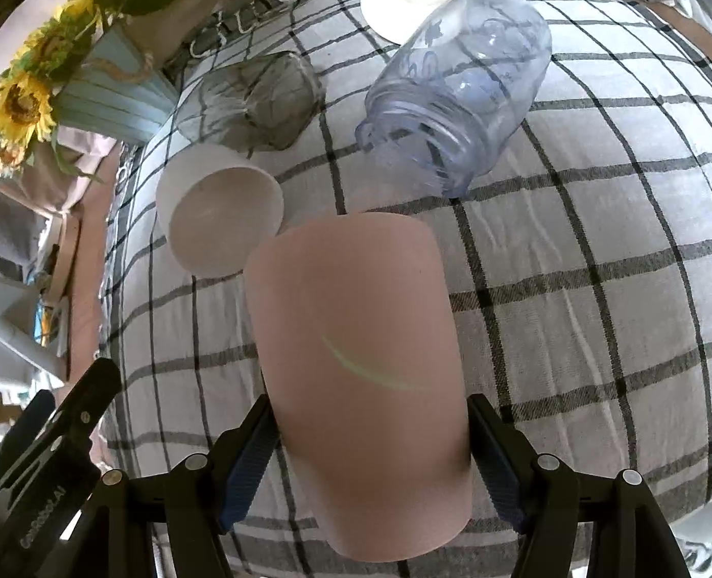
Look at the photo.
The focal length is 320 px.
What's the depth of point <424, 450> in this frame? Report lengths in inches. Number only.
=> 3.0
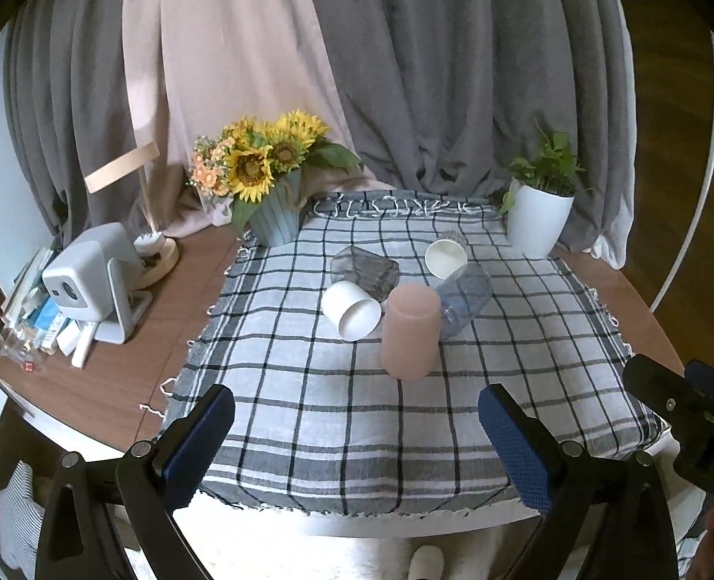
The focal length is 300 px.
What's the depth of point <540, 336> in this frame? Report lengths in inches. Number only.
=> 15.4
